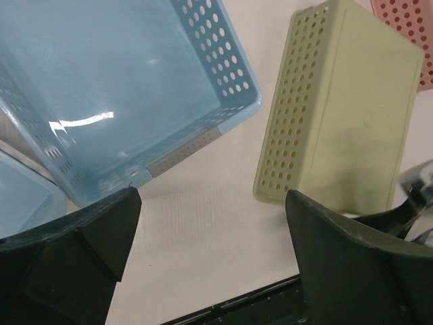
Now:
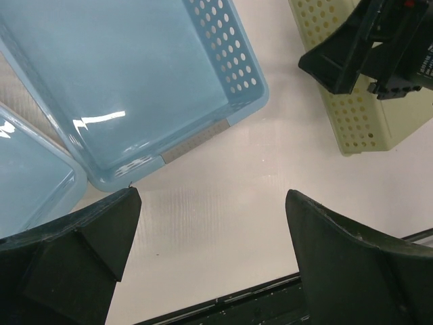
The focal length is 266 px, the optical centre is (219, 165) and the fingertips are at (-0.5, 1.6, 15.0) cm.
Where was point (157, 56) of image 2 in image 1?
[144, 58]
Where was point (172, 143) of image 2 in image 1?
[160, 154]
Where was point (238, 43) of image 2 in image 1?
[228, 45]
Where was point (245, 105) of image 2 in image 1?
[237, 111]
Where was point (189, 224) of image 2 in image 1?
[182, 233]
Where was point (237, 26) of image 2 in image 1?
[227, 27]
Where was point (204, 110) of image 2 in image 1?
[196, 113]
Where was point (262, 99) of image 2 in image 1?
[254, 104]
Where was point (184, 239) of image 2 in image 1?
[177, 248]
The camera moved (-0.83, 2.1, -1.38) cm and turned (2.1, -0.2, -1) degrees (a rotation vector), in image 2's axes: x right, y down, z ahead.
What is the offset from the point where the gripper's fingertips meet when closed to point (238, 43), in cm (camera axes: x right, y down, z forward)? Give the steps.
In image 1: (228, 45)
Lens distortion: small
Without the rotation = (228, 45) rotated by (-2.1, 0.2, 1) degrees = (231, 57)
Disparity in y = 57 − 43 = 14 px
Pixels from centre = 57 − 165 = -108 px
Depth = (focal length × move down − pixels from centre × move ahead) / disparity = (266 × 2.1 − (-108) × (-1.38)) / 14 = (558.6 − 149.04) / 14 = 409.56 / 14 = 29.3 cm
Right of the camera = (x − centre x) × depth / focal length = (238 − 219) × 29.3 / 266 = 2.1 cm
Down from the camera = (y − centre y) × depth / focal length = (43 − 165) × 29.3 / 266 = -13.4 cm
Offset = (right, down, depth) − fingertips = (2.1, -13.4, 29.3) − (-0.5, 1.6, 15.0) = (2.6, -15.0, 14.3) cm
Between the fingers? no
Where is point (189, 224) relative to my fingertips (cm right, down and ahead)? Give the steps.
In image 1: (182, 233)
Lens distortion: small
Without the rotation = (182, 233) rotated by (-2.1, 0.2, 1) degrees = (181, 243)
Disparity in y = 243 − 224 = 19 px
Pixels from centre = 243 − 165 = 78 px
Depth = (focal length × move down − pixels from centre × move ahead) / disparity = (266 × 2.1 − 78 × (-1.38)) / 19 = (558.6 − (-107.64)) / 19 = 666.24 / 19 = 35.1 cm
Right of the camera = (x − centre x) × depth / focal length = (189 − 219) × 35.1 / 266 = -4.0 cm
Down from the camera = (y − centre y) × depth / focal length = (224 − 165) × 35.1 / 266 = 7.8 cm
Offset = (right, down, depth) − fingertips = (-4.0, 7.8, 35.1) − (-0.5, 1.6, 15.0) = (-3.5, 6.2, 20.1) cm
Between the fingers? no
